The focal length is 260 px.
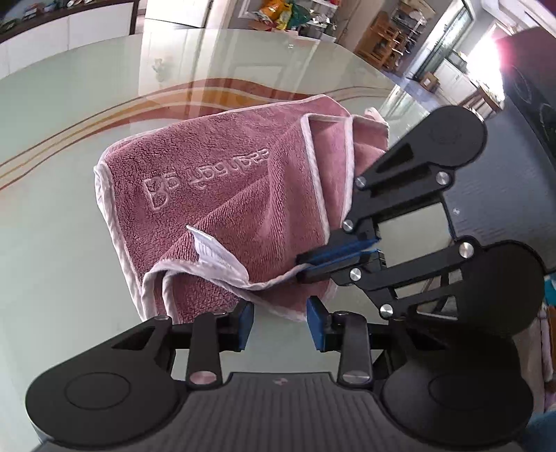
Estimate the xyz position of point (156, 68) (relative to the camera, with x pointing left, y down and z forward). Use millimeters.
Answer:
(188, -263, 299)

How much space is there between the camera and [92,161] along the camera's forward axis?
0.184 metres

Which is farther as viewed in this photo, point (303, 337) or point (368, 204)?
point (303, 337)

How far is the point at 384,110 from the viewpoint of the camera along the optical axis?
0.481 metres

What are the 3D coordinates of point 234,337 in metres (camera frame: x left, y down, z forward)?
(0.018, 0.038, 0.095)

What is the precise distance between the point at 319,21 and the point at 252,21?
686mm

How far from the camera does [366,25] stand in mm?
2413

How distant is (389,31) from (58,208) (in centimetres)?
401.2

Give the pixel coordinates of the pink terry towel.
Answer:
(223, 195)

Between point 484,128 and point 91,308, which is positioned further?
point 91,308

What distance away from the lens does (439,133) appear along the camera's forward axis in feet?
0.279

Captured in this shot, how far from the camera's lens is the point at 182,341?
8.6cm

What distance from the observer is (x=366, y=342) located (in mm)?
80

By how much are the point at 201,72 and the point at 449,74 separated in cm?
522.0

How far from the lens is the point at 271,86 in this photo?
35.7cm

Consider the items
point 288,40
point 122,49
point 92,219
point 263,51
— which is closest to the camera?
point 92,219

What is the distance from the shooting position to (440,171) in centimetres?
8.6

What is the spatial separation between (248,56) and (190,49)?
0.115 metres
